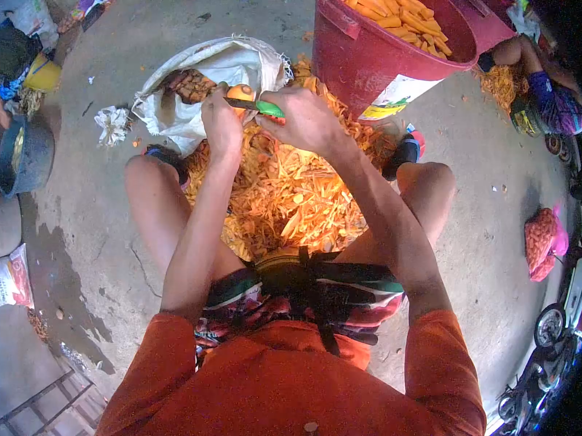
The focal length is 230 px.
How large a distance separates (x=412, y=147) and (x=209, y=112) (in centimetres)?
81.0

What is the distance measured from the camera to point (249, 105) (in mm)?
300

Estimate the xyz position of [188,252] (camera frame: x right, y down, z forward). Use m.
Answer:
(-0.142, 0.049, 0.288)

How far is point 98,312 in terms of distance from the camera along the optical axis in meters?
0.810

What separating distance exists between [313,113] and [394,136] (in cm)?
68.2

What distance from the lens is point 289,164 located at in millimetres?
616

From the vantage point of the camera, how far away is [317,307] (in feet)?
1.384

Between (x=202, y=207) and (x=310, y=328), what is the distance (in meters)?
0.293

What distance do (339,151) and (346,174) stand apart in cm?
3.6

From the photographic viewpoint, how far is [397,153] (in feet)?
2.688

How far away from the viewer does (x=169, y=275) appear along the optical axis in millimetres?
285

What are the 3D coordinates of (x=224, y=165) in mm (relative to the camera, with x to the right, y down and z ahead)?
(-90, -73, 294)

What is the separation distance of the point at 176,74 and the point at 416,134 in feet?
3.373

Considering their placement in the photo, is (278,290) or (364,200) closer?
(364,200)

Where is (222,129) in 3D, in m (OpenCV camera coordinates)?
(-0.090, -0.121, 0.278)

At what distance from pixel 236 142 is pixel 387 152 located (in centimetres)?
71.6

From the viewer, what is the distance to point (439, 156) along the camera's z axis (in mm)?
817

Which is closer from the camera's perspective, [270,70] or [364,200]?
[364,200]

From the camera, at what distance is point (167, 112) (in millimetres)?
699

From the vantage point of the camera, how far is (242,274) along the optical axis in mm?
435
